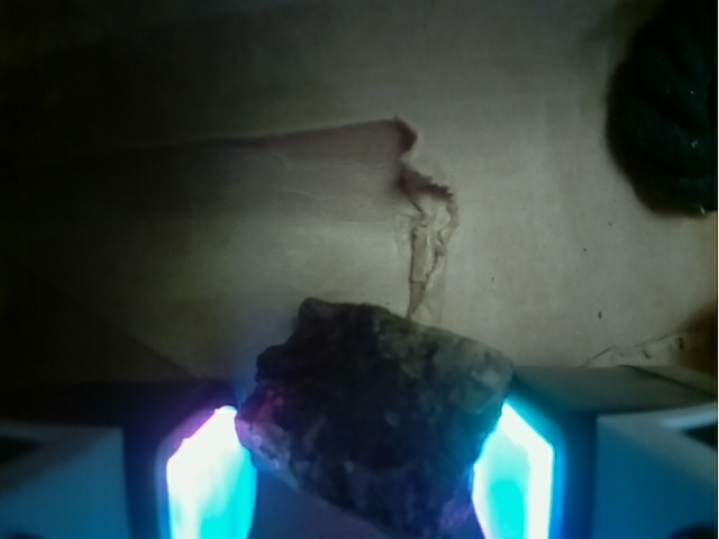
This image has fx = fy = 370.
How far into the scene is pixel (118, 309), counting from the camera, in centimetres?
6.3 centimetres.
For this image, determine the depth of pixel (132, 211). In centimetres, please.
6.4 centimetres.
how far apart pixel (679, 186) and pixel (463, 188)
In centimetres, please.
4.7 centimetres.
How far does pixel (474, 198) lie from the point of view of this shot, in centimetres?
7.4 centimetres.
What is the direct line distance between pixel (211, 126) and pixel (118, 309), in centimetres?
3.6 centimetres.
Estimate depth: pixel (679, 186). In centimetres, please.
7.1 centimetres.
How far from the camera would you say pixel (211, 126) is, in centimetres?
6.5 centimetres.
